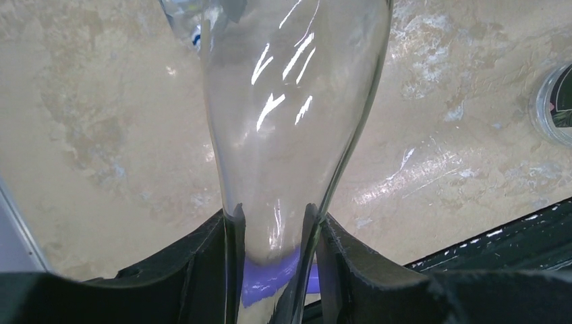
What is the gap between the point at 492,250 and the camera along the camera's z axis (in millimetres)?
332

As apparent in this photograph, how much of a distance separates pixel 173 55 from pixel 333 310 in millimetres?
344

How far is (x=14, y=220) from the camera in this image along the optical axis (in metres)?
0.397

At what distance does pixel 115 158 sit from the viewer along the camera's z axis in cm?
36.4

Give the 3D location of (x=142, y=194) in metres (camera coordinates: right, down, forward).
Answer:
(-0.188, 0.038, 0.366)

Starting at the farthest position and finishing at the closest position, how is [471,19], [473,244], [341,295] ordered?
[473,244]
[471,19]
[341,295]

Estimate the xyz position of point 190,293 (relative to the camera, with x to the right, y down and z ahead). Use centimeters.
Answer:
(-2.7, 3.5, 7.8)

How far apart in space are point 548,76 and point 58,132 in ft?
1.883

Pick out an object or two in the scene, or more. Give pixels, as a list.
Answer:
- clear wine bottle [290, 101]

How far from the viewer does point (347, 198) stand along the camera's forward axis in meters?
0.344

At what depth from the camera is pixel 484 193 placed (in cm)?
33.0

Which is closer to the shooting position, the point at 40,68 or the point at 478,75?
the point at 478,75

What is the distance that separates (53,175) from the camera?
37.4 centimetres

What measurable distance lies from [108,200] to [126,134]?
90 millimetres

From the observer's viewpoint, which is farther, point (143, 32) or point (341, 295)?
point (143, 32)

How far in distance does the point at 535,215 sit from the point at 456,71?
0.186 meters

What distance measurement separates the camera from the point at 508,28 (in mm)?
309

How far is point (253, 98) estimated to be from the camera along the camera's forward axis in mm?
195
